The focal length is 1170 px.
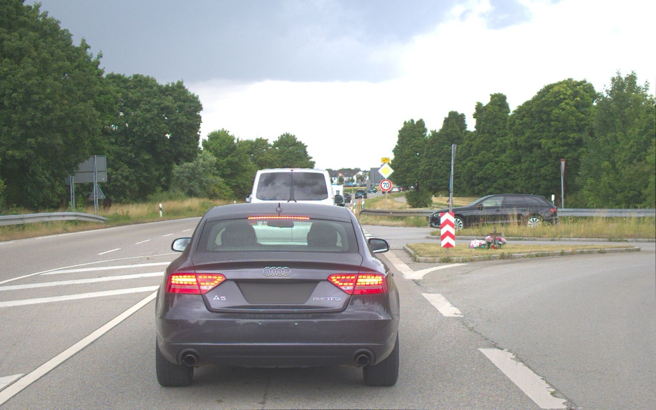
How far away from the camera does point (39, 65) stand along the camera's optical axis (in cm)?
4932

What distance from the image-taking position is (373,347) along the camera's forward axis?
7874 millimetres

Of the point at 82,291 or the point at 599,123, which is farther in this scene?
the point at 599,123

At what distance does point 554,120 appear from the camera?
78479mm

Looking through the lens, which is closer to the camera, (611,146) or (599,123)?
(611,146)

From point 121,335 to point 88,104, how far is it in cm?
4049

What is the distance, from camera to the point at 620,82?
71.0 meters

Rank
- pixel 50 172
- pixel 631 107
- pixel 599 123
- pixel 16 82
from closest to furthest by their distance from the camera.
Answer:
pixel 16 82
pixel 50 172
pixel 631 107
pixel 599 123

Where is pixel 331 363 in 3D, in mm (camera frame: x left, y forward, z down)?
(-35, 7810, 1076)

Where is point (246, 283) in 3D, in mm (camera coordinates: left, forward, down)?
(530, 7834, 547)

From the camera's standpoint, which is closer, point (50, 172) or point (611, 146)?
point (50, 172)

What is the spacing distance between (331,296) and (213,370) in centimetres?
93

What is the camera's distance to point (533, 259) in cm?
2596

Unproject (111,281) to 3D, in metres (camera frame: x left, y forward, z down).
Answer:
(3.55, 19.34, 1.32)

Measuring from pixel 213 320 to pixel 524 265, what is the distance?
53.0 ft

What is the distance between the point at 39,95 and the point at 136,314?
36498 millimetres

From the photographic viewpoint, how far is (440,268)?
22317 mm

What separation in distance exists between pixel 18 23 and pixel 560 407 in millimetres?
47458

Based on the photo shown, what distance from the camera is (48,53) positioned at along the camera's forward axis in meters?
50.2

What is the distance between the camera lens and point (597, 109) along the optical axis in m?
77.3

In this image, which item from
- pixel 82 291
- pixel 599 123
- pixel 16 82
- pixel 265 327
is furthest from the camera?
pixel 599 123

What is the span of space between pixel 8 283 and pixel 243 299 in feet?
38.8

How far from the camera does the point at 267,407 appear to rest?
8167mm
